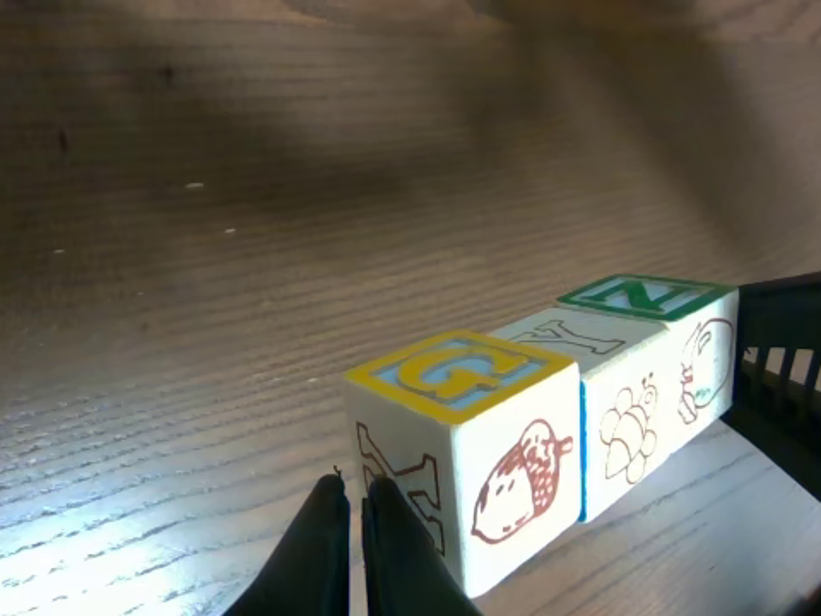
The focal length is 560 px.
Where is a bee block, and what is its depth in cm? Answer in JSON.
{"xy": [462, 404], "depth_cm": 8.1}
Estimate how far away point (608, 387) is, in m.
0.097
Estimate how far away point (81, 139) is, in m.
0.158
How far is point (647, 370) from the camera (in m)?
0.105
